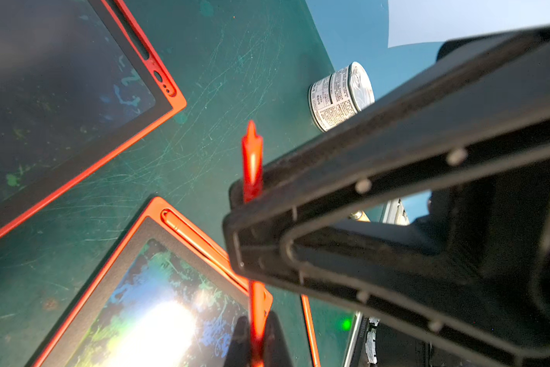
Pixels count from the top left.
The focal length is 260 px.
(1) to reach the tin can near (341, 93) the gripper should move how much each direction in its frame
Solution: 105 millimetres to the right, 21 millimetres up and 259 millimetres forward
